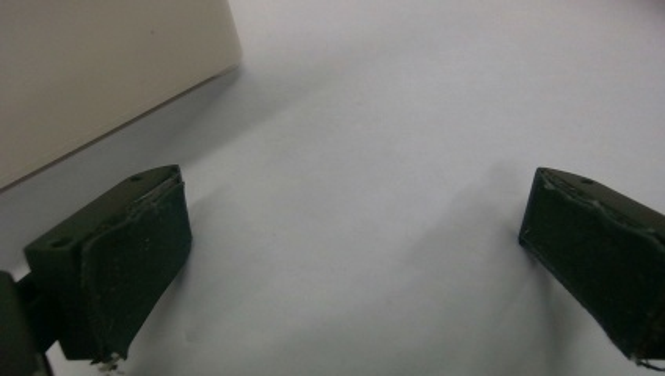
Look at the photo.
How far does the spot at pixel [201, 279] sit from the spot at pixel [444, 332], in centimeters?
6.6 centimeters
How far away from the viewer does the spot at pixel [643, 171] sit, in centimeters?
10.8 centimeters
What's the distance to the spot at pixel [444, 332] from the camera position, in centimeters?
8.8 centimeters
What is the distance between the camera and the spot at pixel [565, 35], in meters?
0.131 meters
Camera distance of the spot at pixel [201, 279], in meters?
0.093 meters
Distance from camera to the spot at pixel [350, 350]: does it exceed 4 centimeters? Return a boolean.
True
